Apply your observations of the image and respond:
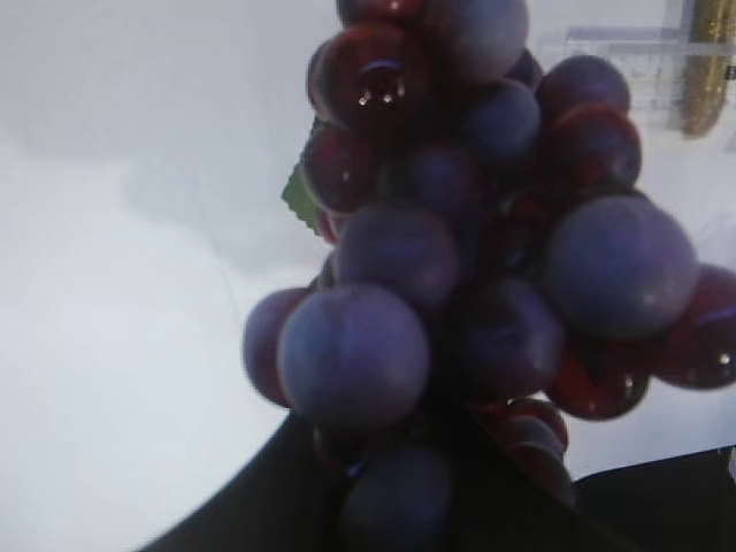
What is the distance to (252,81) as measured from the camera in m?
0.206

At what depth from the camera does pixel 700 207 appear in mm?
248

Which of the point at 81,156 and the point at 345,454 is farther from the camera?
the point at 81,156

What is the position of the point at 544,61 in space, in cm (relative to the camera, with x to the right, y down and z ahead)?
(6.7, -7.4, 21.6)

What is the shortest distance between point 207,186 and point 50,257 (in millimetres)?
67

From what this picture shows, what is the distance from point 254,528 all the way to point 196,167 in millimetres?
171

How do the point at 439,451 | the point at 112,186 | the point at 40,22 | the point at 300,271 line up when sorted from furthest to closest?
the point at 300,271 → the point at 112,186 → the point at 40,22 → the point at 439,451

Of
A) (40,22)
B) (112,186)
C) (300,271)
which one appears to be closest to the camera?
(40,22)

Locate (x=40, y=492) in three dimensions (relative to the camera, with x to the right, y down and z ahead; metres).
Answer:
(-0.150, 0.107, 0.260)

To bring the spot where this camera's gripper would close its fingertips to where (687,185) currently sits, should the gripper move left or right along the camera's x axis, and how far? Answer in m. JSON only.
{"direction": "right", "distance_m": 0.133}

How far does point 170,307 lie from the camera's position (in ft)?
0.768

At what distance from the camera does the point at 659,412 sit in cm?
28.7

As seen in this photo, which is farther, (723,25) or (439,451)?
(723,25)

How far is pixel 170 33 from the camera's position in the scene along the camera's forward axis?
197 mm

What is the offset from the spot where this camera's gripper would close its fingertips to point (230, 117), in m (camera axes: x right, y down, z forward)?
(-0.053, -0.083, 0.090)

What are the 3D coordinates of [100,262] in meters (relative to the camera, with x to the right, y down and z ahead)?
(-0.105, 0.002, 0.224)

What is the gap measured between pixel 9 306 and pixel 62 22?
4.38 inches

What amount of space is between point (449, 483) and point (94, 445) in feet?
0.748

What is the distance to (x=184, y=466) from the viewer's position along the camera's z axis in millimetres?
264

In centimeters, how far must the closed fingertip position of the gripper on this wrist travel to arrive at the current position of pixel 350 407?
4.7

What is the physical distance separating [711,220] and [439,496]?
230 mm

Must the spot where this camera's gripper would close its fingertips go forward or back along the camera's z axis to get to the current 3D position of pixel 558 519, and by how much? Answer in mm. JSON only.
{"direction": "back", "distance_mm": 53}

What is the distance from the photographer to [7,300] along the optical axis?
0.225 metres

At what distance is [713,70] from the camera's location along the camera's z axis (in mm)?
218

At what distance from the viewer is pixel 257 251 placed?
23.0cm

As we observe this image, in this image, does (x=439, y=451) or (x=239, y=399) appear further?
(x=239, y=399)

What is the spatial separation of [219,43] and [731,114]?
0.204 m
